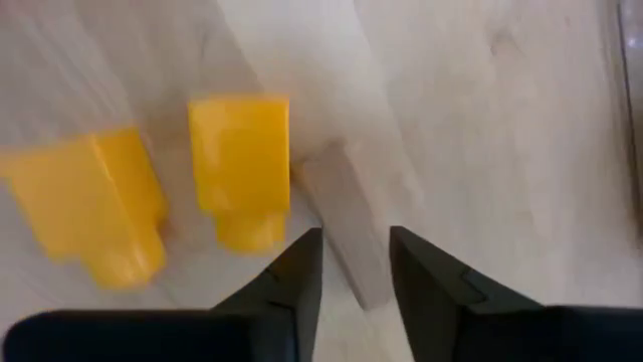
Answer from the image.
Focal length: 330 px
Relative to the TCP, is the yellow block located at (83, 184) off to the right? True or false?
false
